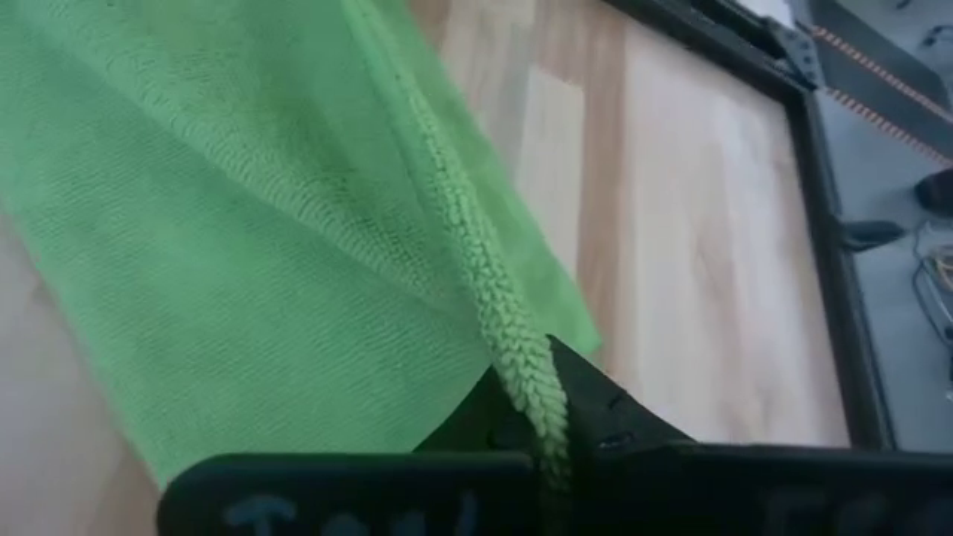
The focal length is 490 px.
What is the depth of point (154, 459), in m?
0.159
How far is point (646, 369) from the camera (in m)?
0.268
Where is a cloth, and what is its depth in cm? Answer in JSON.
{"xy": [300, 267], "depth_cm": 19.3}
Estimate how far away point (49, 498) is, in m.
0.147
